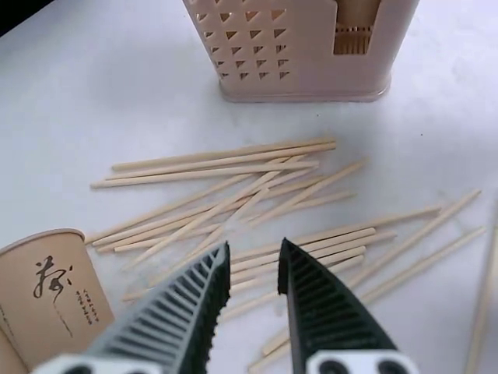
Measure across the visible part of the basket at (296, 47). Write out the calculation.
Actual size ≈ 13.2 cm
Edge pixels: (206, 51), (398, 51)
Size in pixels = 398 − 206 = 192 px
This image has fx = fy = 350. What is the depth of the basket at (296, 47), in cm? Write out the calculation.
Distance = focal length × actual size ÷ size in pixels = 350 × 13.2 ÷ 192 = 24.1 cm
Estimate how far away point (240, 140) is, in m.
0.30
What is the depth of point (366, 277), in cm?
25.4
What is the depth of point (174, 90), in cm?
33.0
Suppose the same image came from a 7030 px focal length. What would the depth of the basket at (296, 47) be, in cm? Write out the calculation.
Distance = focal length × actual size ÷ size in pixels = 7030 × 13.2 ÷ 192 = 483.3 cm
